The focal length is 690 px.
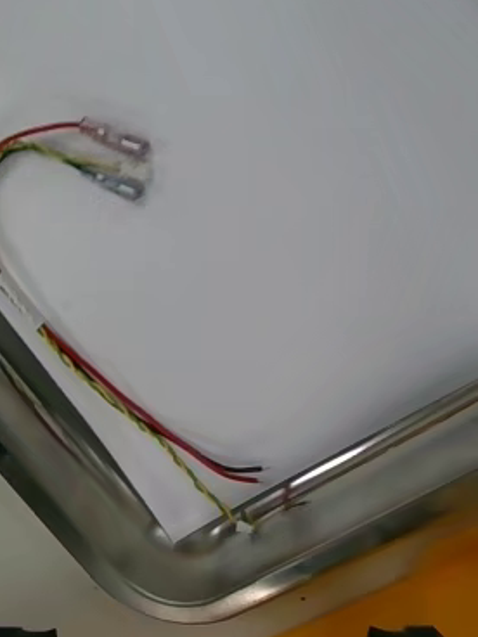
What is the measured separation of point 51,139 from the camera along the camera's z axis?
0.227 metres

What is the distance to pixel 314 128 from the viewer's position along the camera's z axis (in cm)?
20.9

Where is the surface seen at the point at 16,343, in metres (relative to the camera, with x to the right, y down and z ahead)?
(-0.084, 0.009, 0.255)

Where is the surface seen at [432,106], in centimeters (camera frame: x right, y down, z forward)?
(5.6, -6.2, 20.1)

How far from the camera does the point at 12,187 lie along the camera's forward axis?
0.773 ft

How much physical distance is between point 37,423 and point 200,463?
0.204 ft

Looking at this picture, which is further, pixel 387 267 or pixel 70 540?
pixel 70 540

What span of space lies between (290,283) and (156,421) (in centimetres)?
7.5

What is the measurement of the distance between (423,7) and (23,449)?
19.3cm

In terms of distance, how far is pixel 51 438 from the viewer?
251 mm

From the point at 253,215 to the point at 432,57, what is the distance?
0.230ft

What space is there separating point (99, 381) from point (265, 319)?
0.226 feet

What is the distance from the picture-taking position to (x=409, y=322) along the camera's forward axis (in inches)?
8.82

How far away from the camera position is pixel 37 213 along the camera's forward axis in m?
0.237

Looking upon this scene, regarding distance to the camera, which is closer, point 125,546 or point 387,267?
point 387,267

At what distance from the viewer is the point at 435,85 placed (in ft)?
0.652

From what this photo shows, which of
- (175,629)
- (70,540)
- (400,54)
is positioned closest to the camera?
(400,54)

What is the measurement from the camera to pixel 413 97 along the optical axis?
201mm

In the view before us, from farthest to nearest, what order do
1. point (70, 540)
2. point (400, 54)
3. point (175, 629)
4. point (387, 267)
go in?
point (175, 629) → point (70, 540) → point (387, 267) → point (400, 54)

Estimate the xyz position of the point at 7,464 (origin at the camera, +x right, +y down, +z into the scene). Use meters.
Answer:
(-0.082, 0.052, 0.240)

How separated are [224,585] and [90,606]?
90 mm

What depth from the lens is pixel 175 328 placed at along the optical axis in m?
0.241
